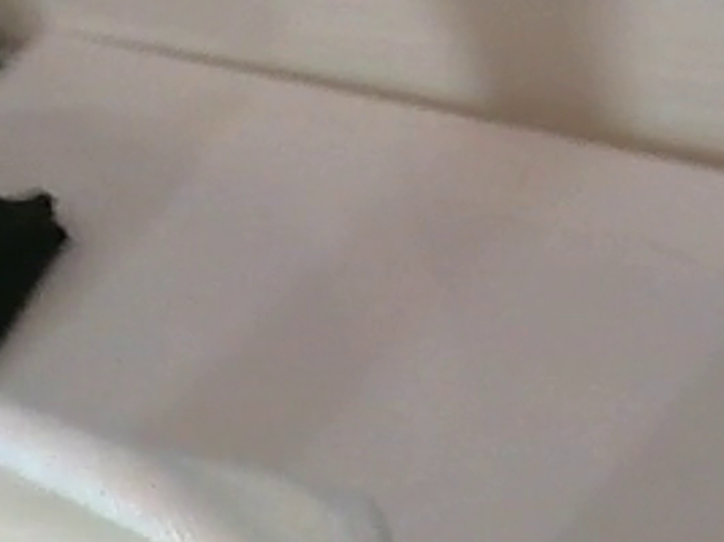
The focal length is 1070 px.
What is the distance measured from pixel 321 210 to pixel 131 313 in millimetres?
128

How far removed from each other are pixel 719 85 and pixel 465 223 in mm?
155

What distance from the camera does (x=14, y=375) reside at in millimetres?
626

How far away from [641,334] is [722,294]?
4.6 cm

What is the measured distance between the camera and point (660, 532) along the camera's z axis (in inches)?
18.12

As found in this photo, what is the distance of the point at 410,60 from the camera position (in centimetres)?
66.2

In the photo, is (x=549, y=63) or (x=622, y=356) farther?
(x=549, y=63)

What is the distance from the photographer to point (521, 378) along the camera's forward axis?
20.85 inches

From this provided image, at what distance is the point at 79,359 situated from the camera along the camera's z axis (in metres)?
0.62

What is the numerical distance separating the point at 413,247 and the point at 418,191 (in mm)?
44

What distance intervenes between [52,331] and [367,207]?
0.666 ft

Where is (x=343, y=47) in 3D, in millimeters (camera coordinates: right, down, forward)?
(-12, -144, 685)

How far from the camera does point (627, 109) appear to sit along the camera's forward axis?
59.9cm

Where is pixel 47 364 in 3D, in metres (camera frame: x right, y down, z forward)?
(-0.185, 0.055, 0.626)

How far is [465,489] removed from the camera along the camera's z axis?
499mm

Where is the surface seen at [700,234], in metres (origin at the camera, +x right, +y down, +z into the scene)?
(0.176, -0.019, 0.553)

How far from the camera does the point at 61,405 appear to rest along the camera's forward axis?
1.976 feet

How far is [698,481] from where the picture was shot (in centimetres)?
47.1

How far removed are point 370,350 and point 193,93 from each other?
27.8 cm
